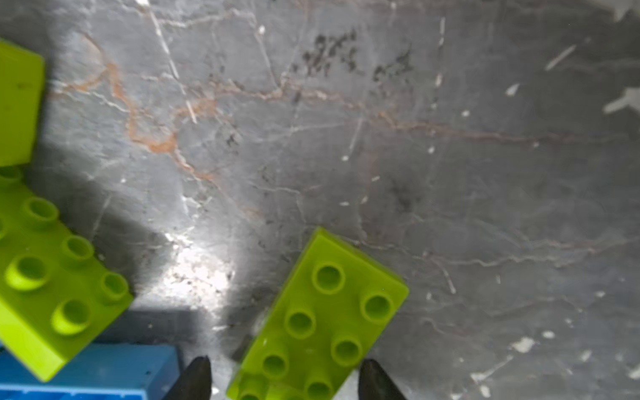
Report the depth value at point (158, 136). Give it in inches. ~3.4 inches
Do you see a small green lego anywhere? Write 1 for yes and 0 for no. 1
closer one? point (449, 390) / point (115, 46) Point (115, 46)
